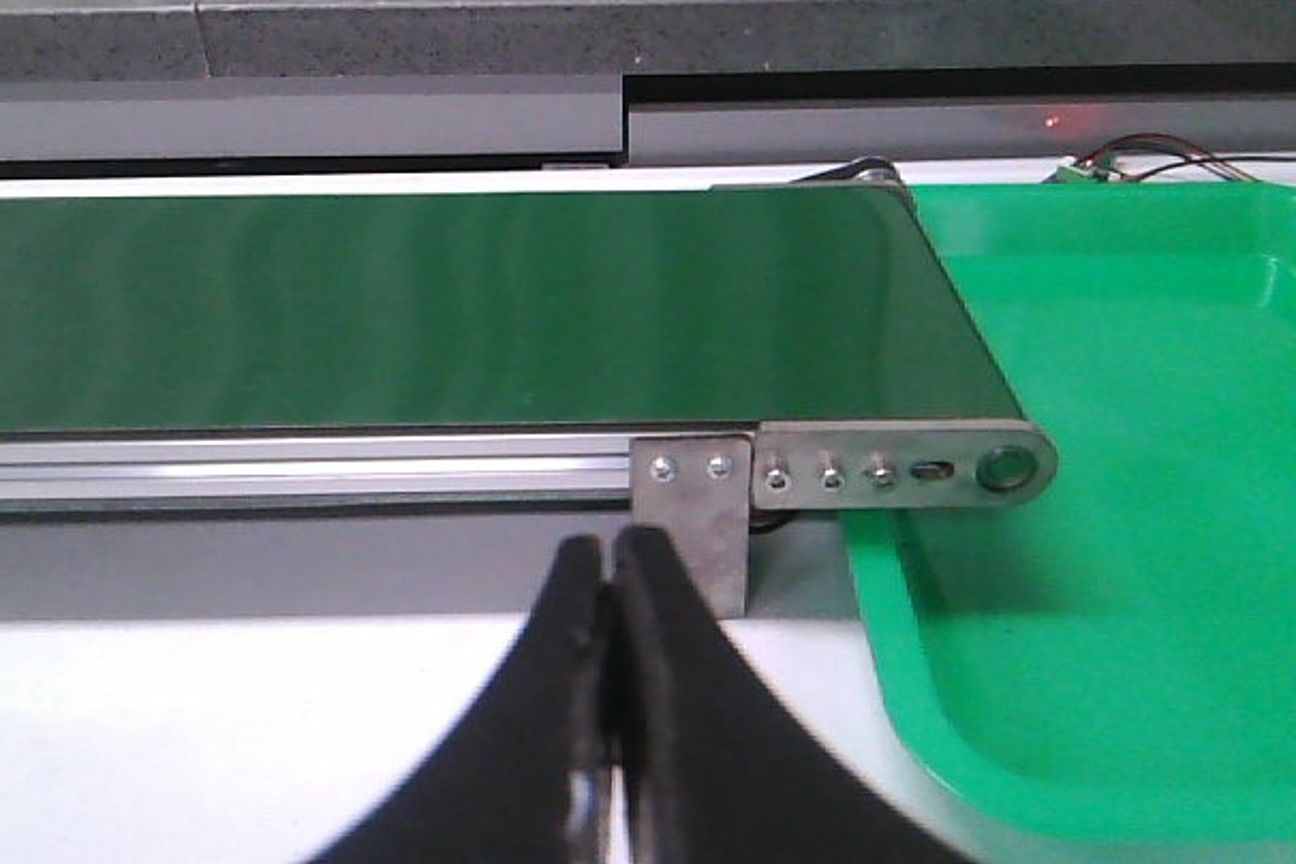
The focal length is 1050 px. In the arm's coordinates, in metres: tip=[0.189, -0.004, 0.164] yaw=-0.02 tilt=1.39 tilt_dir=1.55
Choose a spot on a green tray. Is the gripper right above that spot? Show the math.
Green tray: pixel (1085, 649)
Spot straight below the gripper: below the picture
Error right in the picture ≈ 0.133 m
Error up in the picture ≈ 0.132 m
Picture right, in the arm's axes = (cos(yaw), sin(yaw)) = (cos(-0.02), sin(-0.02)) = (1.000, -0.020)
Picture up, in the arm's axes = (-sin(yaw), cos(yaw)) = (0.020, 1.000)
Move = error right × picture right + error up × picture up = 0.133 × (1.000, -0.020) + 0.132 × (0.020, 1.000) = (0.136, 0.129) m
Goal = tip + move = (0.189, -0.004) + (0.136, 0.129) = (0.325, 0.125) m
Distance to move = √(0.136² + 0.129²) = 0.187 m
Lined up (within 0.02 m)? 0.187 ≥ 0.02, so no
